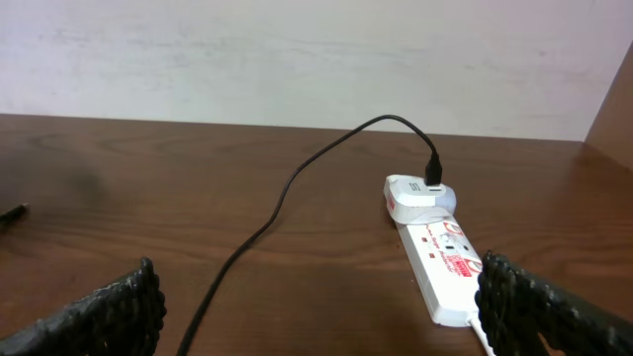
Query: The surface at (x=459, y=135) to the socket located at (x=447, y=266), how far? No need to be exact. Write numbers in words.
Result: Forty centimetres.
Query: Estimate how far from the lens the socket located at (x=447, y=266) is. No need to be exact. Write numbers in words.
Result: Twenty-nine centimetres.
Query: Ranking the surface at (x=594, y=242) and the surface at (x=459, y=135) by distance from the camera, which comes out farther?
Result: The surface at (x=459, y=135).
Query: What's the depth to the surface at (x=429, y=312)? No need to be exact. Write numbers in words.
Result: Twenty-eight centimetres.
Query: Is the surface at (x=616, y=249) or the surface at (x=406, y=283) the nearer one?
Result: The surface at (x=406, y=283).
Query: Camera distance of the surface at (x=275, y=238)? No need to be exact. Write numbers in words.
Result: Thirty-five centimetres.
Query: Please give distance of the surface at (x=429, y=312) from the surface at (x=406, y=283). No need to be exact. Write numbers in words.
Result: Three centimetres.
